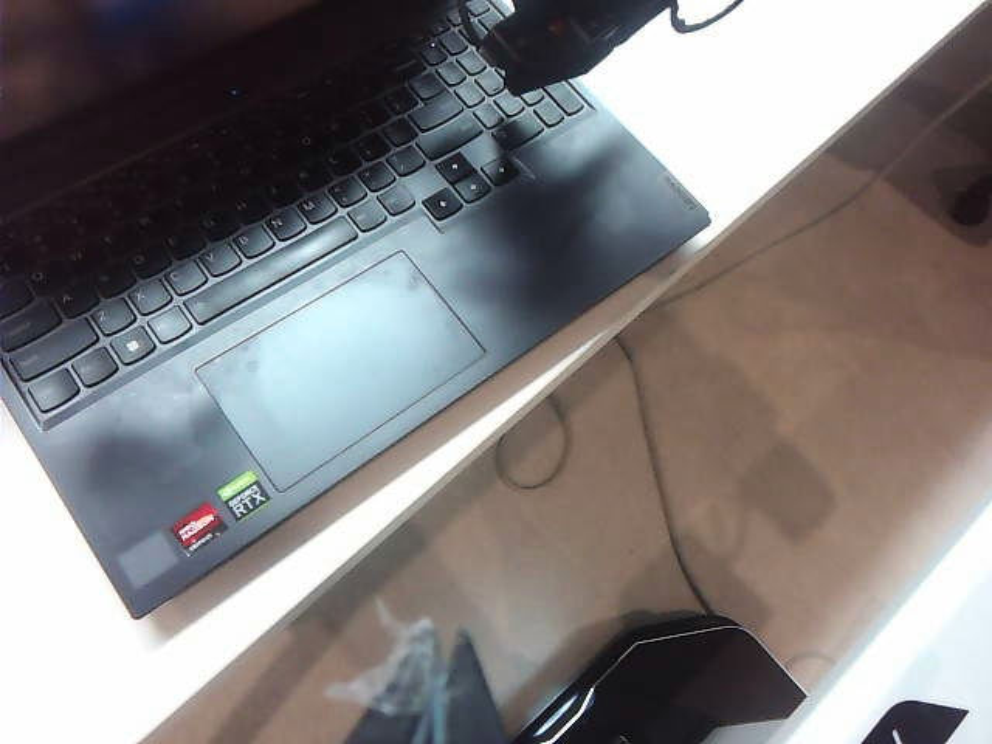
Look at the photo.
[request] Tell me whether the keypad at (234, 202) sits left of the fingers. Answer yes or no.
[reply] Yes.
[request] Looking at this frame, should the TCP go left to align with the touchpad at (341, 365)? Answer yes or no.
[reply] Yes.
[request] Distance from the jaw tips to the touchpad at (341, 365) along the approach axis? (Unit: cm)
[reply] Roughly 24.3 cm.
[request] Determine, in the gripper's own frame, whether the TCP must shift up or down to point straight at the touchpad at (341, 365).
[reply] Down.
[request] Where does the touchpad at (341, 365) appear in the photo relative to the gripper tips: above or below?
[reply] Above.
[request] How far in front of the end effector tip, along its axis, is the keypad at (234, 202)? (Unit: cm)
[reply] Roughly 31.0 cm.
